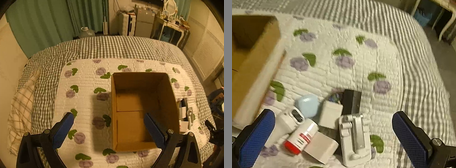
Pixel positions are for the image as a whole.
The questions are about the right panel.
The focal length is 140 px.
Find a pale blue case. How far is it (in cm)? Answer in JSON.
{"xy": [308, 105], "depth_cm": 29.3}
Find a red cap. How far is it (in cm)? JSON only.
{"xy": [293, 147], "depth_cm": 22.2}
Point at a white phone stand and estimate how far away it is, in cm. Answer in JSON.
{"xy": [356, 138], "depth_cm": 24.8}
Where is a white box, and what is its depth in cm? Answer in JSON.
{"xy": [332, 113], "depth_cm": 28.2}
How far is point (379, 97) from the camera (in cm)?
33.6
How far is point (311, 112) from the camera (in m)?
0.291
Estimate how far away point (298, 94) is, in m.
0.313
